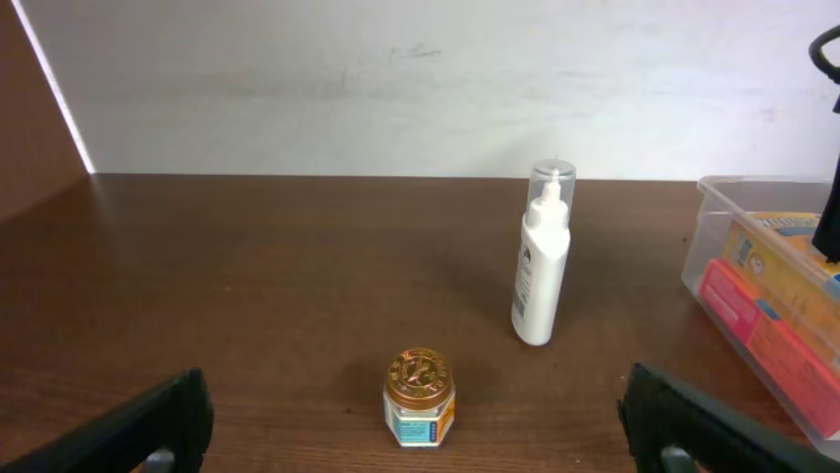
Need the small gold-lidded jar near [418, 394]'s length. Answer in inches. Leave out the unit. 2.3
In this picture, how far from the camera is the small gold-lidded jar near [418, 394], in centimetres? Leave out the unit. 24.7
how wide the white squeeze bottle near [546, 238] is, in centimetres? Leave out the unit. 3.2
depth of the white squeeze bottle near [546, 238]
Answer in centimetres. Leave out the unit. 29.6
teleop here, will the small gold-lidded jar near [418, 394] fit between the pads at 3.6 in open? yes
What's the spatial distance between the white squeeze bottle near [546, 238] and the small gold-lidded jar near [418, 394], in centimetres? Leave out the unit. 13.6
